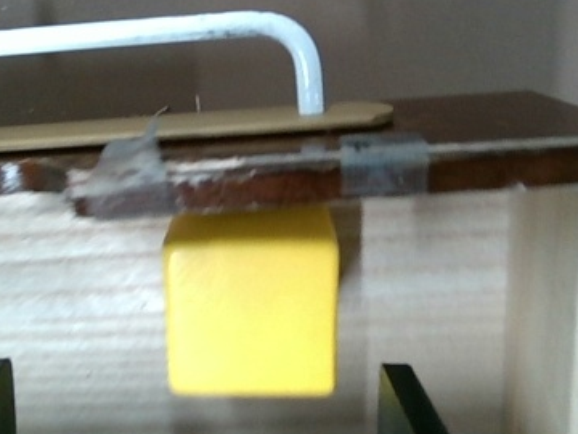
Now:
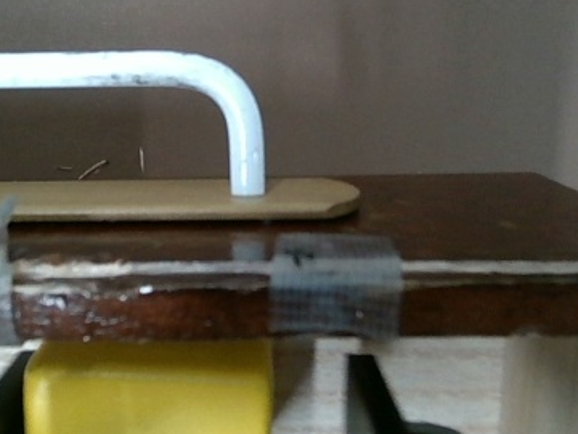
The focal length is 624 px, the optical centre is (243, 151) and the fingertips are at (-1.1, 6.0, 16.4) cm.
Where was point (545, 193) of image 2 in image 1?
[530, 102]
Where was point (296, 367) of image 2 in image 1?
[348, 251]
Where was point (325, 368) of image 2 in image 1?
[369, 252]
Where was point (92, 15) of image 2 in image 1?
out of view
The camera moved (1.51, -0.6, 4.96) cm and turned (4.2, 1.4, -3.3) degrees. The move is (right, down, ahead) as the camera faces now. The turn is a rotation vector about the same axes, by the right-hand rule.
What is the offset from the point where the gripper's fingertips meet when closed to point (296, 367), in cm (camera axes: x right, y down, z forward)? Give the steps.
Match in image 1: (348, 251)
Lens distortion: small
Without the rotation = (348, 251) rotated by (-4.2, -1.4, 3.3) degrees = (327, 304)
Parallax in y = 304 - 367 = -63 px
Pixels from centre = 304 - 151 = 153 px
Depth = (focal length * move down - pixels from centre * move ahead) / parallax = (624 * (-0.6) - 153 * 4.96) / (-63) = (-374.4 - 758.88) / (-63) = -1133.28 / (-63) = 18.0 cm
Right of the camera = (x - centre x) * depth / focal length = (296 - 243) * 18.0 / 624 = 1.5 cm
Down from the camera = (y - centre y) * depth / focal length = (367 - 151) * 18.0 / 624 = 6.2 cm
From the fingertips = (right, down, depth) - fingertips = (1.5, 6.2, 18.0) - (-1.1, 6.0, 16.4) = (2.6, 0.2, 1.6) cm
Would the fingertips close on that exact spot? maybe
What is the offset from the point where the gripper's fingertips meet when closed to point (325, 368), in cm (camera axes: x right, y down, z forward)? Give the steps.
Match in image 1: (369, 252)
Lens distortion: small
Without the rotation = (369, 252) rotated by (-4.2, -1.4, 3.3) degrees = (348, 306)
Parallax in y = 306 - 368 = -62 px
Pixels from centre = 306 - 151 = 155 px
Depth = (focal length * move down - pixels from centre * move ahead) / parallax = (624 * (-0.6) - 155 * 4.96) / (-62) = (-374.4 - 768.8) / (-62) = -1143.2 / (-62) = 18.4 cm
Right of the camera = (x - centre x) * depth / focal length = (325 - 243) * 18.4 / 624 = 2.4 cm
Down from the camera = (y - centre y) * depth / focal length = (368 - 151) * 18.4 / 624 = 6.4 cm
From the fingertips = (right, down, depth) - fingertips = (2.4, 6.4, 18.4) - (-1.1, 6.0, 16.4) = (3.5, 0.4, 2.0) cm
Would the fingertips close on that exact spot? no
